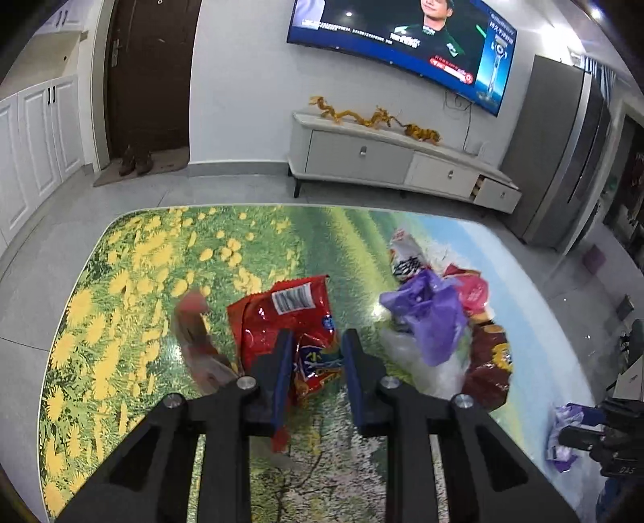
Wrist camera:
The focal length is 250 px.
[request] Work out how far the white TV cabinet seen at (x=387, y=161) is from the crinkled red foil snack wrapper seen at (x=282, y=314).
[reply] I get 1289mm.
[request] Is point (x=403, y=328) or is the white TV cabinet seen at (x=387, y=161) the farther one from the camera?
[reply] The farther one is the white TV cabinet seen at (x=387, y=161).
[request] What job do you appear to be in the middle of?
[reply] I seem to be picking up or sorting crumpled wrappers on a table.
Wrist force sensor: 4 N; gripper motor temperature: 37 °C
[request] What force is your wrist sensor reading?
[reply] My wrist force sensor reads 4 N.
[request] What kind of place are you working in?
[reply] A home living area with a tiled floor
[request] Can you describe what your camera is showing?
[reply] A black gripper with dark blue tips reaches over a table with a colourful floral print and crumpled wrappers on it, with a TV, a low cabinet and a grey fridge behind.
